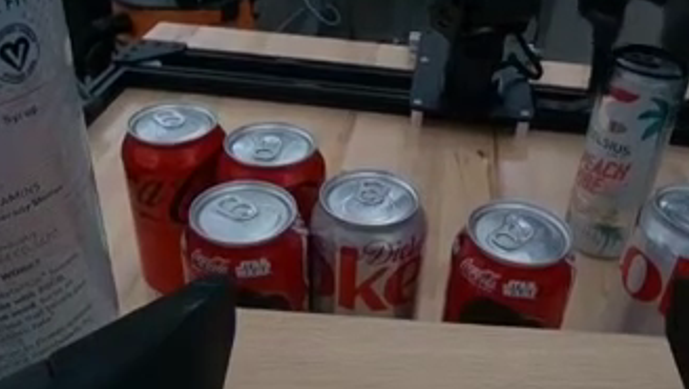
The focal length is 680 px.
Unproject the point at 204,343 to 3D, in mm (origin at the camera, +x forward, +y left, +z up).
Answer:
(93, 19, -20)

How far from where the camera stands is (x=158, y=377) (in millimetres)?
81

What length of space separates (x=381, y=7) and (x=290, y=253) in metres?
3.060

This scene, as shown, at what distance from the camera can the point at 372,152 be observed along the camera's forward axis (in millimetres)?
643

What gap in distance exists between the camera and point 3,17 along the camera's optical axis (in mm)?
124

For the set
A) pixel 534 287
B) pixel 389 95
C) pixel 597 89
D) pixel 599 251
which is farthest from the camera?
pixel 389 95

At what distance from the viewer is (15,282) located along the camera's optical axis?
0.492ft

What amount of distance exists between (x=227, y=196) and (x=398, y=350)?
15.3cm

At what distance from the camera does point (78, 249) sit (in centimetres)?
16.3

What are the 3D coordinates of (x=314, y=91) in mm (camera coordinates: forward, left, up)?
(714, 30, 107)

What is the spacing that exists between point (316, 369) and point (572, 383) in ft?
0.295

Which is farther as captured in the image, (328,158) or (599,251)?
(328,158)

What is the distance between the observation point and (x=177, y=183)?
419mm

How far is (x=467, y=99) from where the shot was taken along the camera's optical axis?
26.91 inches

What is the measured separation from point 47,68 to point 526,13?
1.842 feet

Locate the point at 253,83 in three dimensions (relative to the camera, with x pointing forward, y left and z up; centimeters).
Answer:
(72.5, 9.4, 11.7)

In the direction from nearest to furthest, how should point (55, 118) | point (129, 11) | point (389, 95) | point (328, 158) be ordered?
1. point (55, 118)
2. point (328, 158)
3. point (389, 95)
4. point (129, 11)

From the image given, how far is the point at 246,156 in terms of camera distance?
0.401 metres

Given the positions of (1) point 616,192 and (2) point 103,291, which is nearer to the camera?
(2) point 103,291

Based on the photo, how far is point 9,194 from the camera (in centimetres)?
13.9

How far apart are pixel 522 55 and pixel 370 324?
523 millimetres

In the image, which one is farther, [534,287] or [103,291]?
[534,287]
